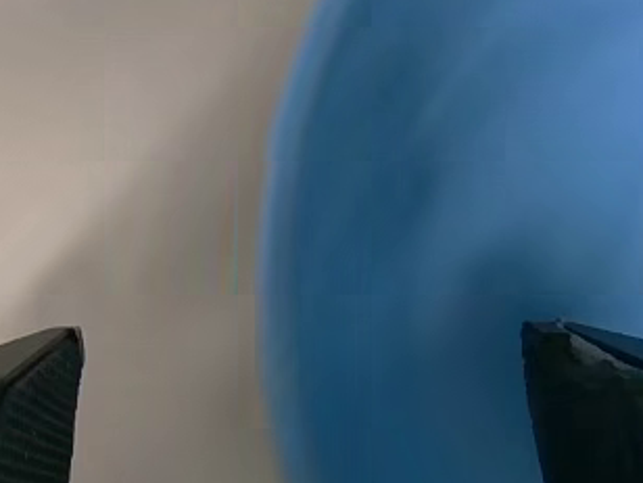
Input: Point column 412, row 216 nearer to the lens than point column 639, row 398? Answer yes or no.
Output: No
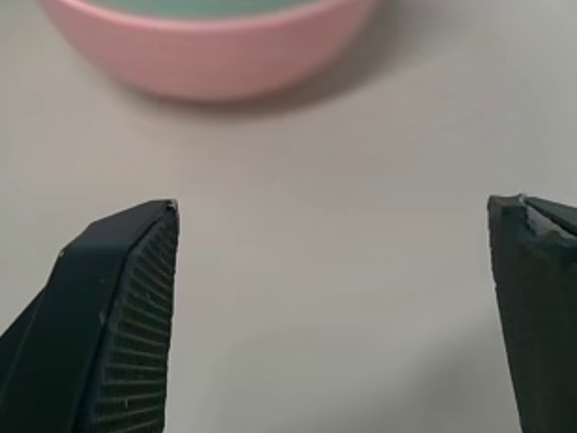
Input: Point column 516, row 372 nearer to the lens than point column 201, row 81? Answer yes or no.
Output: Yes
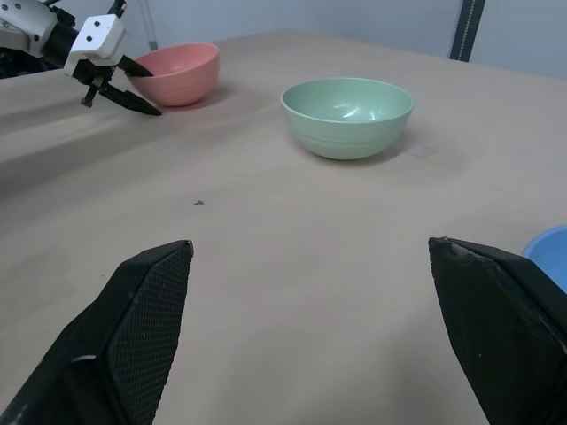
Input: Point column 159, row 124 nearer to the lens than point column 347, row 244? Answer yes or no.
Output: No
